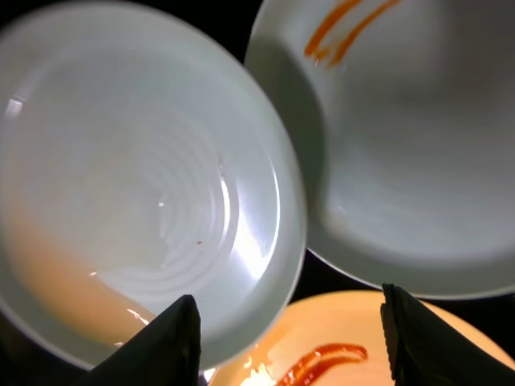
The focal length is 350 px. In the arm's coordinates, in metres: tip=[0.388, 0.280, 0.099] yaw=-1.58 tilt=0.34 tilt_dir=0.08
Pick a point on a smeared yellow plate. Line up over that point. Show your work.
Smeared yellow plate: at (334, 317)
Where the gripper would land: (288, 246)
Offset right in the picture: about 0.026 m
Offset up in the picture: about -0.043 m
Picture right, in the arm's axes = (cos(yaw), sin(yaw)) = (cos(-1.58), sin(-1.58)) = (-0.009, -1.000)
Picture up, in the arm's axes = (-sin(yaw), cos(yaw)) = (1.000, -0.009)
Move = offset right * picture right + offset up * picture up = 0.026 * (-0.009, -1.000) + (-0.043) * (1.000, -0.009) = (-0.043, -0.026) m
New position = tip + move = (0.388, 0.280) + (-0.043, -0.026) = (0.345, 0.254) m
Distance to move = sqrt((-0.043)^2 + (-0.026)^2) = 0.050 m
Already lined up (within 0.02 m)? 0.050 >= 0.02, so no
